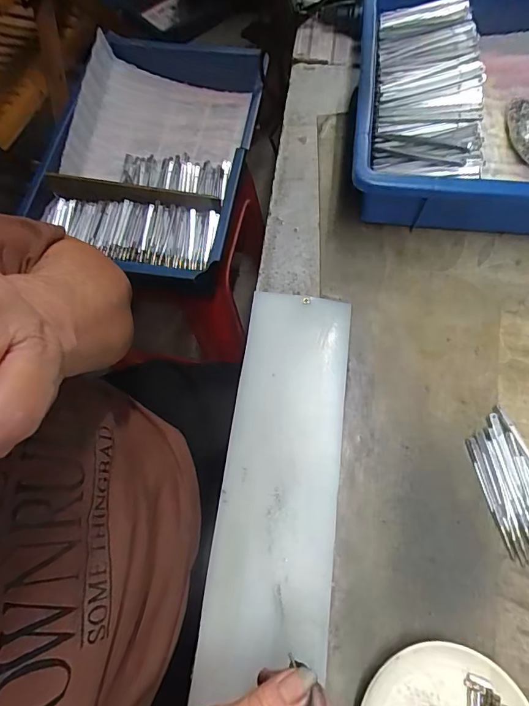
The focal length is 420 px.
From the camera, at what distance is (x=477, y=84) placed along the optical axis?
1.198 feet

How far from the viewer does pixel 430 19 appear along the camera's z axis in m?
0.42

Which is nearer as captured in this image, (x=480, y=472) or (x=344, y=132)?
(x=480, y=472)

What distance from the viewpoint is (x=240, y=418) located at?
1.178 feet

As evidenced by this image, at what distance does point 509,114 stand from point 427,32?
0.12m

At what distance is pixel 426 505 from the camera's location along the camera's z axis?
34.0cm

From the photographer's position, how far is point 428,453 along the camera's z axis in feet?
1.17

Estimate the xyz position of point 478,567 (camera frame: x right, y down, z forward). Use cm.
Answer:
(16.4, 16.4, 32.3)

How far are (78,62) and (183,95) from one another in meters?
0.60

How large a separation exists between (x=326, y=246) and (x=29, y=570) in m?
0.35

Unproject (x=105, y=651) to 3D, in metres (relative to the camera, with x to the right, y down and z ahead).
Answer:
(-0.098, 0.182, 0.258)

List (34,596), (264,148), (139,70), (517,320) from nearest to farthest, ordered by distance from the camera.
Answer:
(34,596), (517,320), (139,70), (264,148)

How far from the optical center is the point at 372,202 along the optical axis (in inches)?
15.34

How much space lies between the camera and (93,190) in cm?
56.9

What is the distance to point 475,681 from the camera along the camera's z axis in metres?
0.29

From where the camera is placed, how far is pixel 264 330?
385mm

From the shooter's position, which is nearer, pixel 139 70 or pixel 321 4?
pixel 321 4

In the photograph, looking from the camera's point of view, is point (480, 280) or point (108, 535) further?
point (480, 280)

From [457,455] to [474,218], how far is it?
0.717ft

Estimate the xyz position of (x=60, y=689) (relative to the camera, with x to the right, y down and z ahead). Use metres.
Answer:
(-0.107, 0.177, 0.223)

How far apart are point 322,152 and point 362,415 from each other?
0.956ft

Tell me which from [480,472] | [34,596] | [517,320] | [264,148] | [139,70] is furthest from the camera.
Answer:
[264,148]

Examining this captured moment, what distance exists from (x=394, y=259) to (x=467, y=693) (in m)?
0.35
